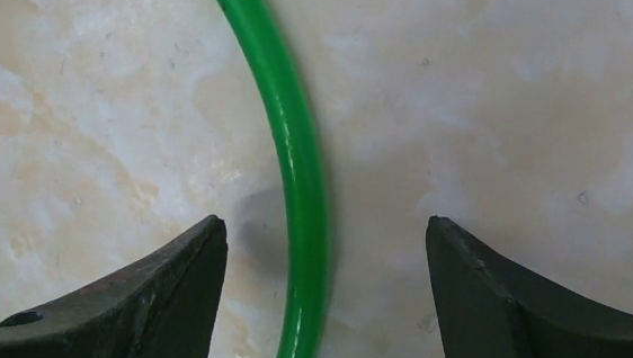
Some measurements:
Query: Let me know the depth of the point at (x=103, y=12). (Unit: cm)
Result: Around 15.8 centimeters
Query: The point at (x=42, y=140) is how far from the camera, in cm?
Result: Around 16.9 centimeters
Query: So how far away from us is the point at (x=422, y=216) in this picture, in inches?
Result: Around 6.1 inches
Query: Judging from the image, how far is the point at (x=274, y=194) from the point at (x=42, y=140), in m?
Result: Around 0.082 meters
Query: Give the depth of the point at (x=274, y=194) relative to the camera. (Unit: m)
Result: Around 0.160 meters
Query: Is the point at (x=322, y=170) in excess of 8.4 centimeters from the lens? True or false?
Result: True
